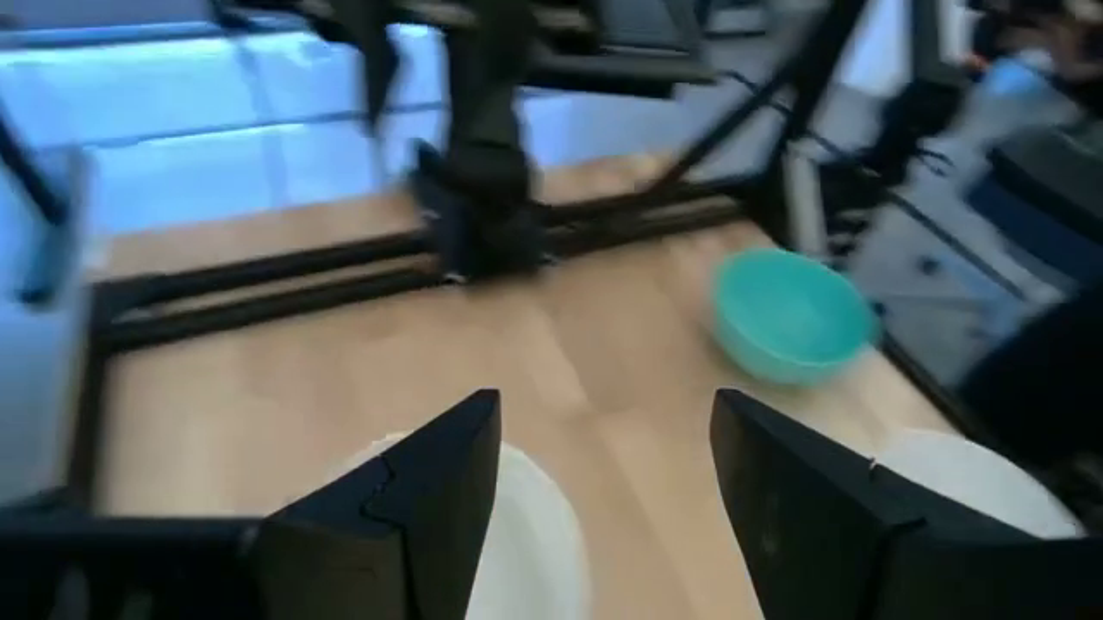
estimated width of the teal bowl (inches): 5.9
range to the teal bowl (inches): 22.6
